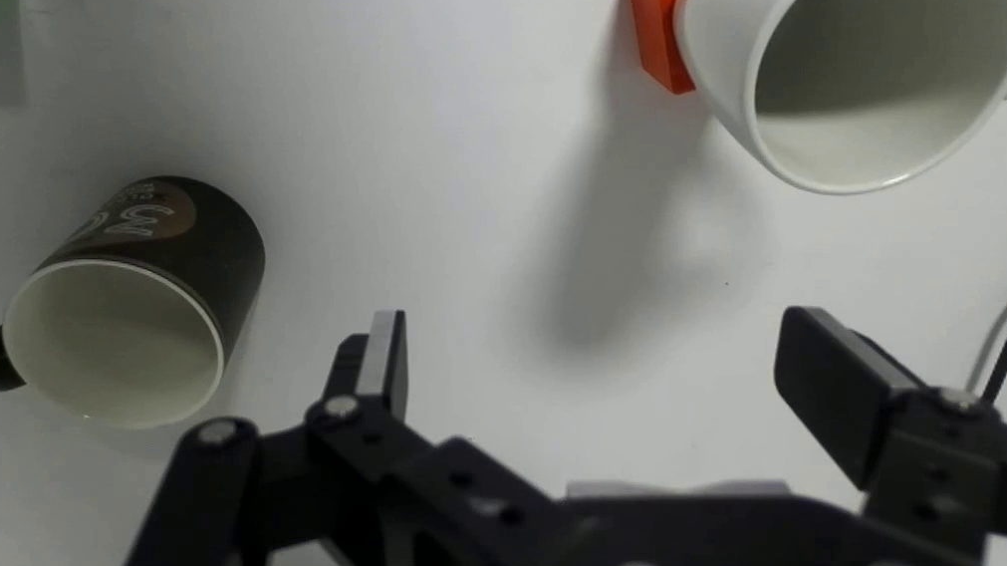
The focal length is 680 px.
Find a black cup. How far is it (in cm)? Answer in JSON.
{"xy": [117, 336], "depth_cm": 34.5}
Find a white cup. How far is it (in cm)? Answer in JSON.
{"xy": [851, 29], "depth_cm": 22.9}
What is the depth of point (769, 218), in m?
0.368
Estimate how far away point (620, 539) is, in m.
0.077
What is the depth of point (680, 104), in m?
0.337
